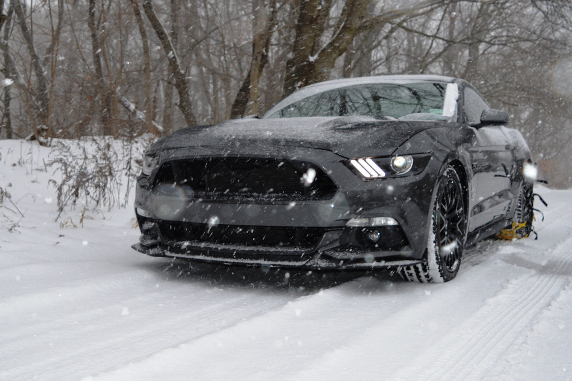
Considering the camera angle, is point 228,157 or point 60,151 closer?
point 228,157

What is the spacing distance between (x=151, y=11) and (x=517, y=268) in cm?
723

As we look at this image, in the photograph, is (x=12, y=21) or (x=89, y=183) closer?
(x=89, y=183)

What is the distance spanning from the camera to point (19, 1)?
11302mm

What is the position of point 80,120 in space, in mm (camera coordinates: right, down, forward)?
(-3135, -1058, 8254)

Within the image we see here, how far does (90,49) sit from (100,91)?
19.2 ft

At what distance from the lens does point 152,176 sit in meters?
3.41

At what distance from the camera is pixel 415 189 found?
312 centimetres

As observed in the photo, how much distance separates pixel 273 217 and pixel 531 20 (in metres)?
11.8

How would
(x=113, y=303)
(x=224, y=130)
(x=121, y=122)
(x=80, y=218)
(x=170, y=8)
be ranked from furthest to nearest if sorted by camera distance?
1. (x=170, y=8)
2. (x=121, y=122)
3. (x=80, y=218)
4. (x=224, y=130)
5. (x=113, y=303)

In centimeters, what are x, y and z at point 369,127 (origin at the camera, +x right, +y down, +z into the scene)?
(49, -37, 332)

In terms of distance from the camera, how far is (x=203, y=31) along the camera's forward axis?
15.0 meters

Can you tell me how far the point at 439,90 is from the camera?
4.38 metres

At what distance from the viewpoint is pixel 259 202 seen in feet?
9.91

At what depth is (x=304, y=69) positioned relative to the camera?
8255 mm

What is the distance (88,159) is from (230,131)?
282cm

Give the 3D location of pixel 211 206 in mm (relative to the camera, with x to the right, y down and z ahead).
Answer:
(-420, 89, 3086)

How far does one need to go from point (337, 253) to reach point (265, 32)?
5417 mm

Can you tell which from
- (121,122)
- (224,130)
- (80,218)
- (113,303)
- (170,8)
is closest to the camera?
(113,303)

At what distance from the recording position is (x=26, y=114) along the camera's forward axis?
916 centimetres

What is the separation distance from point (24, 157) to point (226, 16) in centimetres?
960

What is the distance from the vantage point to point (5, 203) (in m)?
5.15

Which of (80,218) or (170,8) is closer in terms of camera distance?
(80,218)
